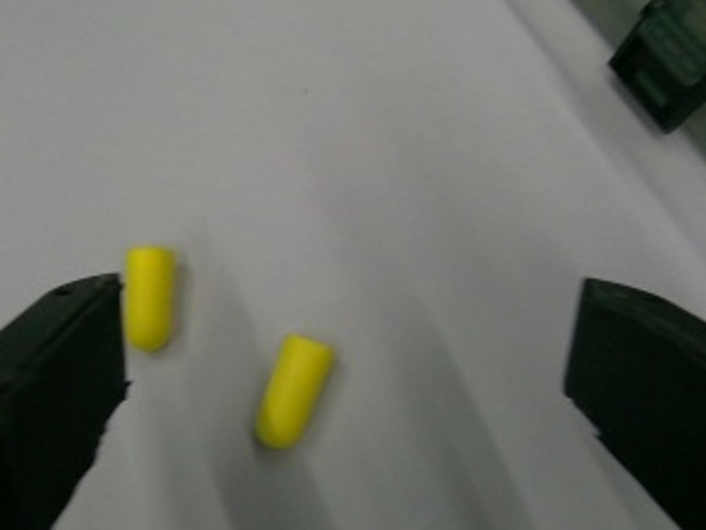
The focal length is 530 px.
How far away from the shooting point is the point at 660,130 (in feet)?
0.531

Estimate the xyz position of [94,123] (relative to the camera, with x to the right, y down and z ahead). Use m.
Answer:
(-0.079, -0.043, 0.153)

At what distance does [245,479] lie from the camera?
0.121 metres

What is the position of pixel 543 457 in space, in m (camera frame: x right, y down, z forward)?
(0.043, 0.044, 0.127)

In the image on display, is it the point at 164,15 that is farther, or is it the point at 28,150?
the point at 164,15

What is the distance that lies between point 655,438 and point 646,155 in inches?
4.14

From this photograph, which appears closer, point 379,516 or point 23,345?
point 23,345

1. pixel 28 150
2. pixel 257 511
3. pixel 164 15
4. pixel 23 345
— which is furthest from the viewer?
pixel 164 15

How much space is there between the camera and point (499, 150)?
0.157 metres

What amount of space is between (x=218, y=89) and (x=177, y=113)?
0.59 inches

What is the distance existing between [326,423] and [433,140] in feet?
0.279

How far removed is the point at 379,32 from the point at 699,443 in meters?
0.143

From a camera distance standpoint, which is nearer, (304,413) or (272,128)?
(304,413)

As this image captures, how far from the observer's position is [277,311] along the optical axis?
136 millimetres

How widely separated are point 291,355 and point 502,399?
0.051 meters

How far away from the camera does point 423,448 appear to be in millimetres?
126

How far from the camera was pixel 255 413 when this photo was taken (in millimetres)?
126

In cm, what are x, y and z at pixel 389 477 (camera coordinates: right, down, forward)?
(0.8, 4.9, 12.3)

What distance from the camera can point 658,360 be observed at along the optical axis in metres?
0.077

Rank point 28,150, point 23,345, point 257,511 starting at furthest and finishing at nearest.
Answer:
point 28,150
point 257,511
point 23,345

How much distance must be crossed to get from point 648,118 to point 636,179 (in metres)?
0.021

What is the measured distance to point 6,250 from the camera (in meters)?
0.136

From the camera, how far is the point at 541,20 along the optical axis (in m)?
0.176
